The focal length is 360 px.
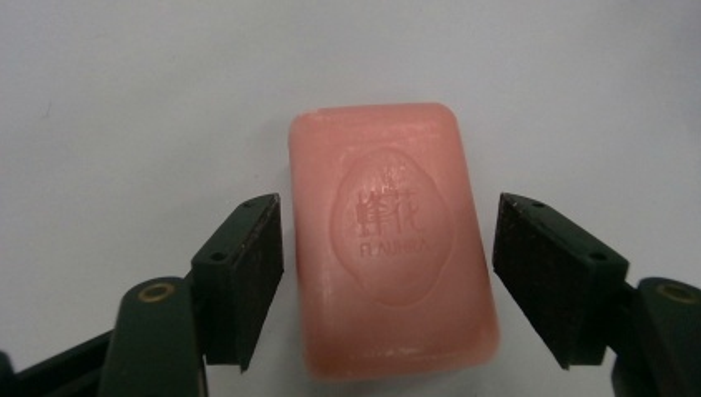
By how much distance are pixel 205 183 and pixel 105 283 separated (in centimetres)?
4.4

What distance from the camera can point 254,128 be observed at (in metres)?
0.133

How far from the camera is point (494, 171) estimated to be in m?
0.133

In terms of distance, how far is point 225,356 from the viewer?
0.069 meters

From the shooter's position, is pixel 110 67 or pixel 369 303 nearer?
pixel 369 303

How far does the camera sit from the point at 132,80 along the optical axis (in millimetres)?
136

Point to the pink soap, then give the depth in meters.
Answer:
(391, 240), 0.097 meters

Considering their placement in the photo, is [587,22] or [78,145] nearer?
[78,145]

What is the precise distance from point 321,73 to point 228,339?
0.106 meters

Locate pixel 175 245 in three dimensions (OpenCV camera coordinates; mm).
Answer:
(-58, 16, 119)

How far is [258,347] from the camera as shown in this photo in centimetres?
11.2

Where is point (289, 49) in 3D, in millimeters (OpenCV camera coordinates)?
(-24, -60, 144)

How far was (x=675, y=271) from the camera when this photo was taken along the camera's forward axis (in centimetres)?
12.6

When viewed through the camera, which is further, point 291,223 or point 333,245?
point 291,223

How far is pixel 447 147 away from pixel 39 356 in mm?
138

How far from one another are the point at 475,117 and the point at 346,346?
3.87 inches

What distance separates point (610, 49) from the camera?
0.503ft

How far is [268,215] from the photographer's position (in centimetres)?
8.9
